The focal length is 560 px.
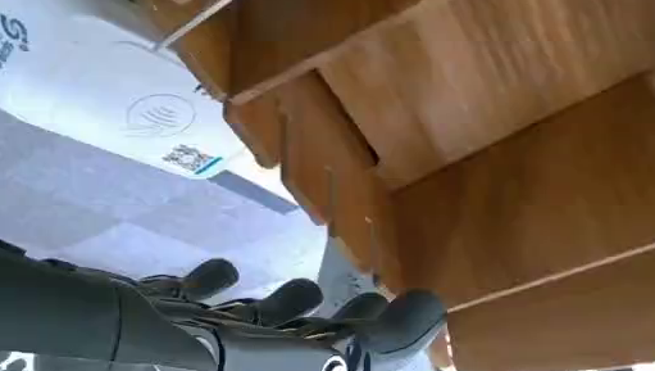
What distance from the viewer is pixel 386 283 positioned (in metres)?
0.189

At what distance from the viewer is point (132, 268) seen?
8.634 feet

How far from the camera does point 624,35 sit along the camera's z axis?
0.546 feet

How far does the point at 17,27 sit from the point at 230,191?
1.877 meters

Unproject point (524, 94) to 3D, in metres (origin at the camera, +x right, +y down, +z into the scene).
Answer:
(0.065, -0.030, 0.185)

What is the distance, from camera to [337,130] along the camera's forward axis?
197 mm

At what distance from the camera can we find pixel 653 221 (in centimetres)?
15.7

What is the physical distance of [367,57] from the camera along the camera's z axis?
18.5 cm

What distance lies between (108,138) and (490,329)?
173mm

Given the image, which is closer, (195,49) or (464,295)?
(195,49)

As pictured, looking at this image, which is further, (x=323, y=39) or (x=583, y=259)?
(x=583, y=259)

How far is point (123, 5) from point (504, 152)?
0.143 m

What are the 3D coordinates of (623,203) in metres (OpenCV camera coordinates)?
(0.084, 0.005, 0.163)

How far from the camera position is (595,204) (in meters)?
0.168

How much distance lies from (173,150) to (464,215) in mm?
135

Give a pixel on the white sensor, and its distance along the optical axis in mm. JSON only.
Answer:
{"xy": [95, 75], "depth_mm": 203}

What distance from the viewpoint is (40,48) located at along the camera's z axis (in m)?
0.190

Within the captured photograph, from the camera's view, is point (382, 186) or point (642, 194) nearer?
point (642, 194)
